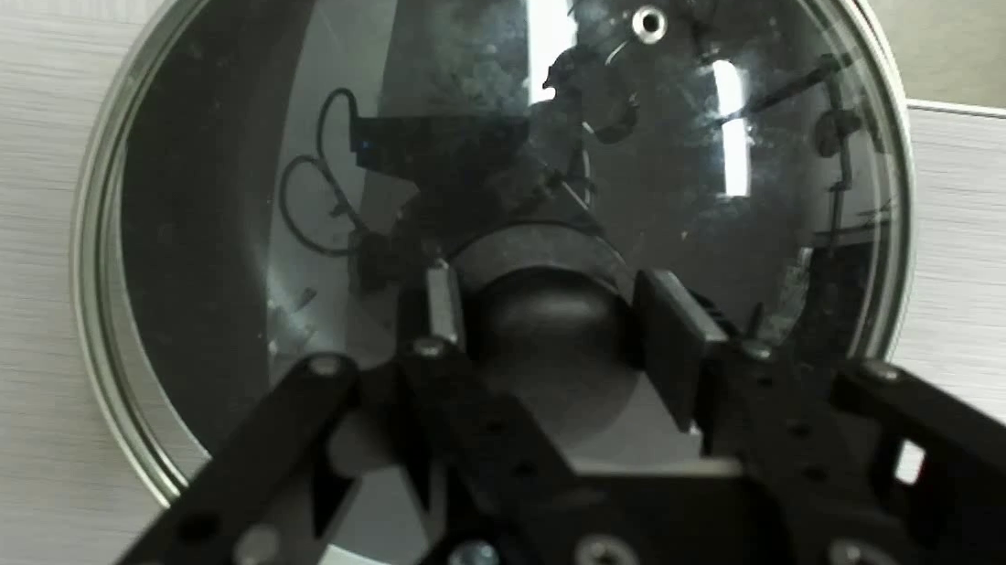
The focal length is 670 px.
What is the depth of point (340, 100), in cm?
19.8
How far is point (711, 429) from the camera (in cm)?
12.7
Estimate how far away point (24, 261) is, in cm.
33.0
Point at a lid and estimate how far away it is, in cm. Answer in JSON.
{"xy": [422, 74], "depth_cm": 19.6}
